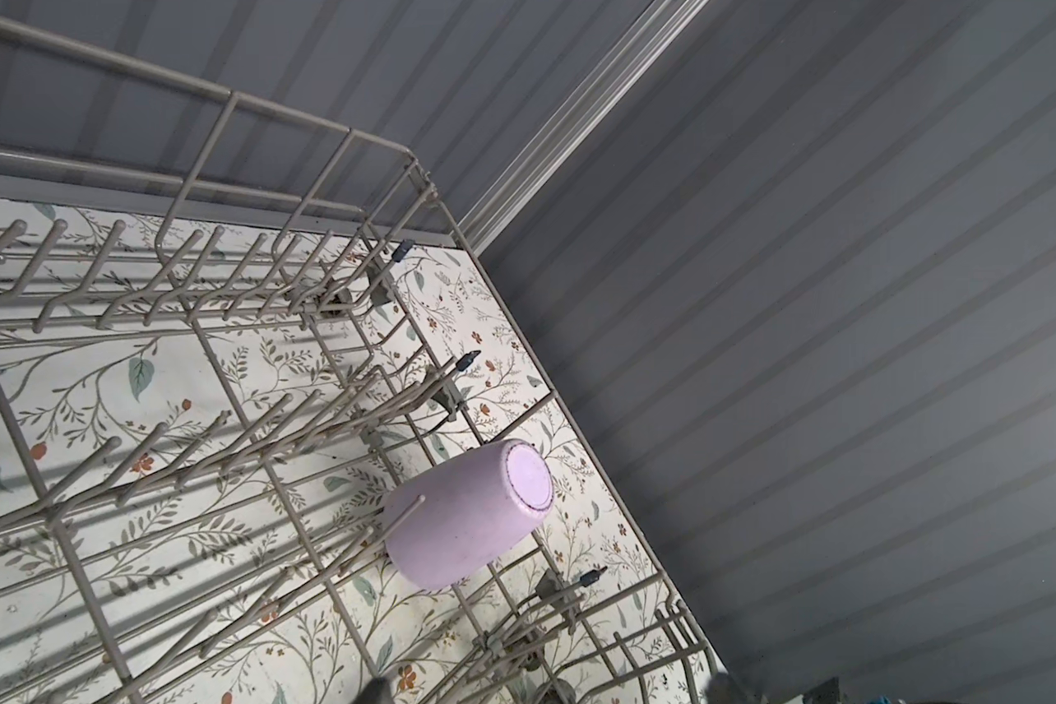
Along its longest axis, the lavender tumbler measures 12cm.
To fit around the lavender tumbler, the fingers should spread 7cm.
